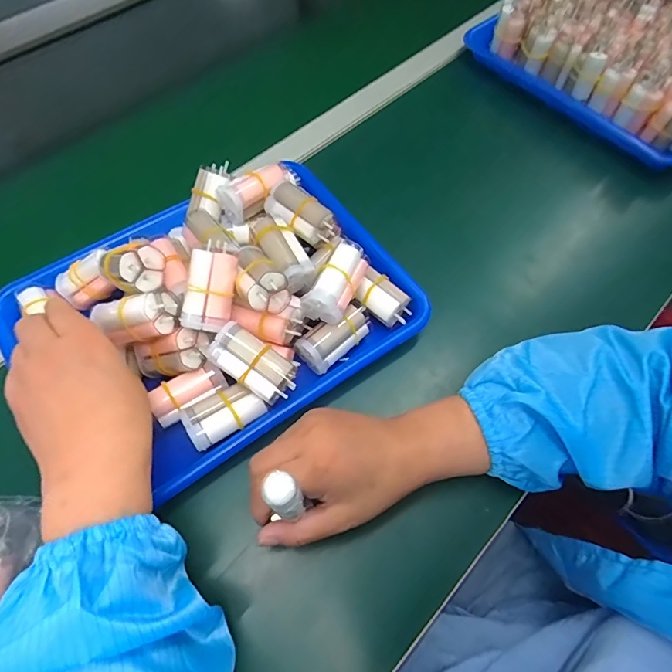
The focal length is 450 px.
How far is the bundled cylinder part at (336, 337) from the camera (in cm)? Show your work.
Edge pixels: (303, 361), (364, 308)
Real size ≈ 7.1 cm
Apparent size = √((364 − 303)² + (361 − 308)²) = 81 px
Distance = focal length × real size / apparent size = 450 × 7.1 / 81 = 39.4 cm
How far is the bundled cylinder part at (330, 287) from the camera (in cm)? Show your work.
Edge pixels: (357, 245), (309, 319)
Real size ≈ 7.4 cm
Apparent size = √((357 − 309)² + (319 − 245)²) = 88 px
Distance = focal length × real size / apparent size = 450 × 7.4 / 88 = 37.8 cm
